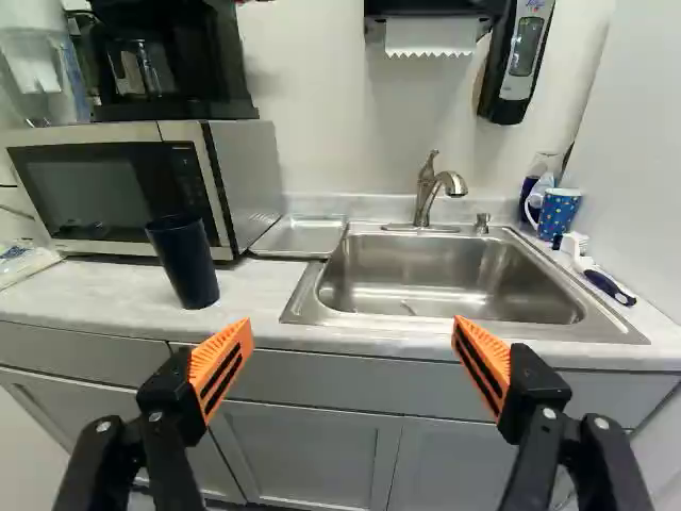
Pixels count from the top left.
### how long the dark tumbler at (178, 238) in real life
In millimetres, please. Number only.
178

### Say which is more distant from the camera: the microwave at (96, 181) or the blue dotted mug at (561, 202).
blue dotted mug

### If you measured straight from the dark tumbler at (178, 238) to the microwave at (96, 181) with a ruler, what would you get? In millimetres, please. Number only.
323

